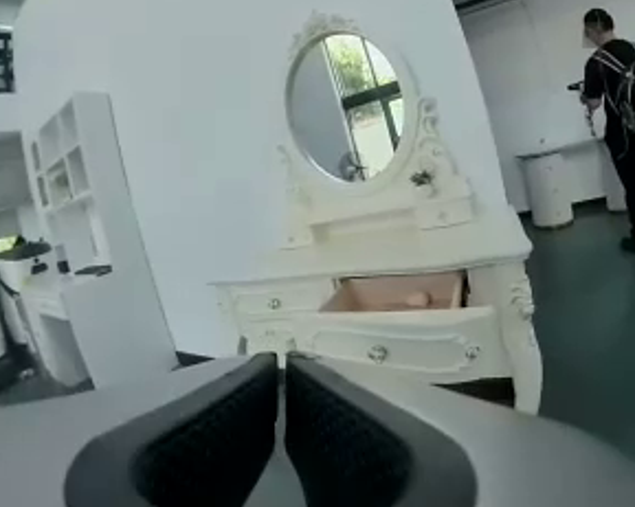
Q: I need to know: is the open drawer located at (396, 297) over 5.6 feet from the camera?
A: no
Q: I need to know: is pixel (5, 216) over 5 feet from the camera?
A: yes
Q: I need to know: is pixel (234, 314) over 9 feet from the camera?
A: no
